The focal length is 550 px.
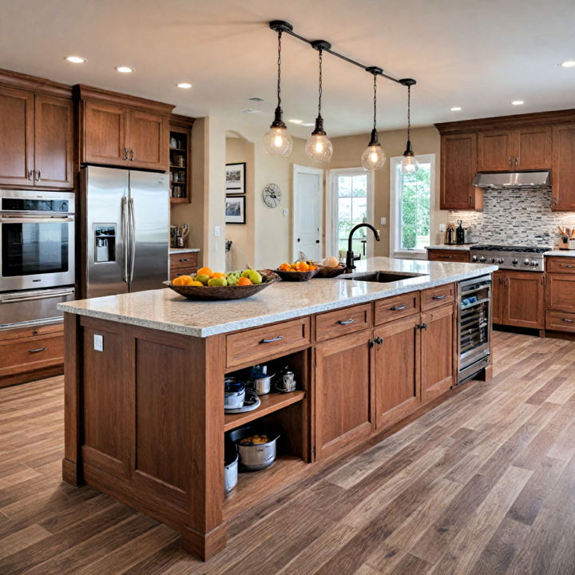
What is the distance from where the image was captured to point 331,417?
277 centimetres

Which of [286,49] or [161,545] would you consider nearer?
[161,545]

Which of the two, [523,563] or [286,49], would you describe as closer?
[523,563]

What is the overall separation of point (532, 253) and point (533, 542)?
4493mm

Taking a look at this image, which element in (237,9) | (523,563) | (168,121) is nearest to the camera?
(523,563)

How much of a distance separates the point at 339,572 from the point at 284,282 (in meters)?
1.82

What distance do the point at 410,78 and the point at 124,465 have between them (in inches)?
158

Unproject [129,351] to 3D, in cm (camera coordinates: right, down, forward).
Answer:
(-67, 27, 234)

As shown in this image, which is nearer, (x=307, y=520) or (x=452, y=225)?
(x=307, y=520)

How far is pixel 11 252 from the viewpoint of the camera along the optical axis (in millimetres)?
4477

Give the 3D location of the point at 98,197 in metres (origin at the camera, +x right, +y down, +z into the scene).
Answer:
(-1.72, -0.82, 5.01)

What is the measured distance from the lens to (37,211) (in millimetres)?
4633

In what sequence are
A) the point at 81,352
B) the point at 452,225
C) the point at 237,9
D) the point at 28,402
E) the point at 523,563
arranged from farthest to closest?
the point at 452,225, the point at 28,402, the point at 237,9, the point at 81,352, the point at 523,563

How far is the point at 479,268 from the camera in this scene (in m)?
4.34

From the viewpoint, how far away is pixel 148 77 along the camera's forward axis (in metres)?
4.70

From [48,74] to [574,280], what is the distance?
5519 millimetres

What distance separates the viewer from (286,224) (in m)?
8.05

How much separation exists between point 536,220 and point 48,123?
5.49 m

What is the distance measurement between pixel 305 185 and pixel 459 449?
574 centimetres

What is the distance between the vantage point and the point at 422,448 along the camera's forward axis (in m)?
3.13

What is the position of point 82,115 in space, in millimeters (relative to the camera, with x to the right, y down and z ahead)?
(-1856, -1559, 4973)

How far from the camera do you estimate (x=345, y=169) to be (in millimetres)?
8219

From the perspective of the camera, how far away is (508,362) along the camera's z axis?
16.6 feet
